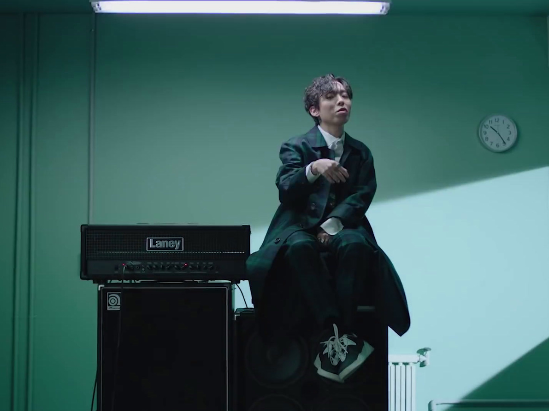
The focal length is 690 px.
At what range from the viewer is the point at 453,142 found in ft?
12.7

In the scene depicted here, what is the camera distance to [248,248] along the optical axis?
222 cm

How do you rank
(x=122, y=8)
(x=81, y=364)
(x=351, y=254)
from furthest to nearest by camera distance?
(x=81, y=364), (x=122, y=8), (x=351, y=254)

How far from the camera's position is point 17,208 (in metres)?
3.74

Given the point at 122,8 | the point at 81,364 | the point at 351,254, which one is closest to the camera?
the point at 351,254

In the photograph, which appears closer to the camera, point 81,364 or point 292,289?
point 292,289

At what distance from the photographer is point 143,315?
2187 millimetres

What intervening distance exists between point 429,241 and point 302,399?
190 cm

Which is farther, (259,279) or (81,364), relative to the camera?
(81,364)

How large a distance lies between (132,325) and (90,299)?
1.66 metres

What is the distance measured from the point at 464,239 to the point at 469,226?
0.25ft

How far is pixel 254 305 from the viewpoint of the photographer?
2136mm

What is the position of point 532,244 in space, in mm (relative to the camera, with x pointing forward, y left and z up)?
(3859, -1427, -215)

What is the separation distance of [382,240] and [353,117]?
0.71 metres

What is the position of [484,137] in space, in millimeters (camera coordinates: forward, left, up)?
(3864, -1168, 379)

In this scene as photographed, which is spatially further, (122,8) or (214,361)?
(122,8)

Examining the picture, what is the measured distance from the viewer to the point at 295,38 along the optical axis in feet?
12.8

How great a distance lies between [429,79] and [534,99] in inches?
23.9

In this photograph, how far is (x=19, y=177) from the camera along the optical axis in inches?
148

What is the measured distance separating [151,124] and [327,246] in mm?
1933

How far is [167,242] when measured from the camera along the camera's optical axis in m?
2.21

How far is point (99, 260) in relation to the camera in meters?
2.20

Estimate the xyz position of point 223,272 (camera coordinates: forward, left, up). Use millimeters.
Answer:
(2209, 165, -217)
